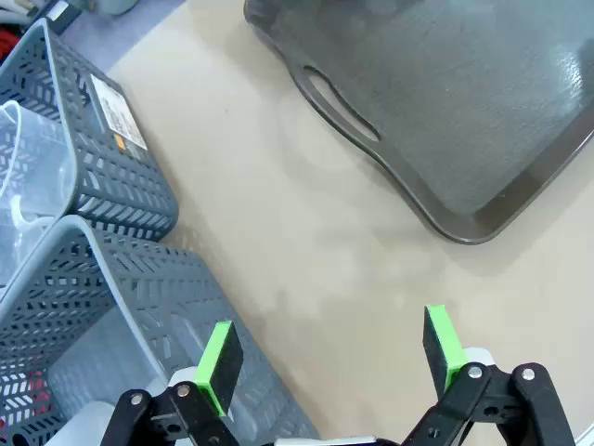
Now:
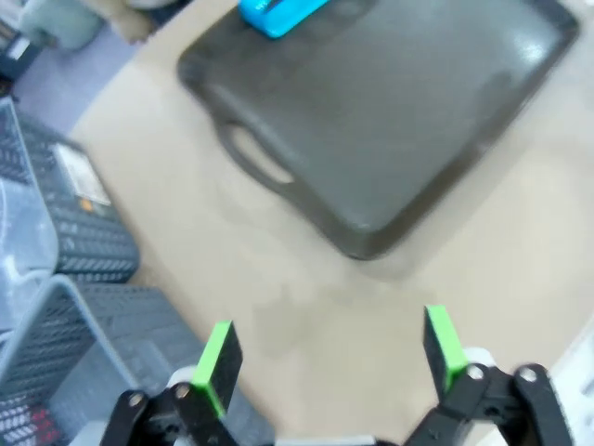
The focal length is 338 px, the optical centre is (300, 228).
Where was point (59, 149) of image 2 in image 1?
[94, 80]
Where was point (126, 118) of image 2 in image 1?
[177, 57]
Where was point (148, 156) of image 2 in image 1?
[200, 99]
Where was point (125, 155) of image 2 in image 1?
[172, 97]
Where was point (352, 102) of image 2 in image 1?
[448, 64]
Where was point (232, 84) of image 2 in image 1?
[309, 28]
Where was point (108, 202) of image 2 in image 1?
[145, 148]
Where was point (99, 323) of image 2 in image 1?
[119, 288]
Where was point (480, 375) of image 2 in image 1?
on the gripper
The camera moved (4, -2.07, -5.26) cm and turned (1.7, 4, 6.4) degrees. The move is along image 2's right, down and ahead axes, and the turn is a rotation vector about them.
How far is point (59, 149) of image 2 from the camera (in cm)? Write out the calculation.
Match in image 1: (94, 80)
Lens distortion: too large to triangulate
Depth by eye ≈ 29.4 cm
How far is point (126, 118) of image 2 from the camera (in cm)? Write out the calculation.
Match in image 1: (177, 57)
Lens distortion: too large to triangulate
Depth by eye ≈ 34.7 cm
